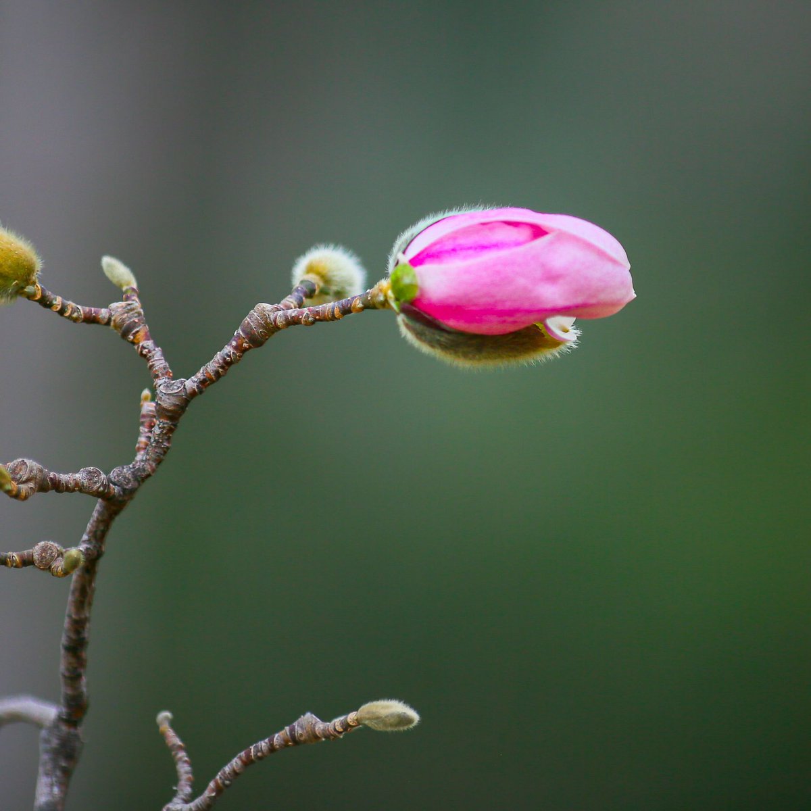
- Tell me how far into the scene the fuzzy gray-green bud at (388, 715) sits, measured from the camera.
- ~215 mm
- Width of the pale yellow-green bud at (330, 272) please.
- ~13 mm
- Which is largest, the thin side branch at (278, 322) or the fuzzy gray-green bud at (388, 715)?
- the thin side branch
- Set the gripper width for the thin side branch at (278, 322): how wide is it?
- ~5 mm
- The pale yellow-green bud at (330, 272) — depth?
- ~255 mm
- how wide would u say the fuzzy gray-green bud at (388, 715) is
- ~6 mm
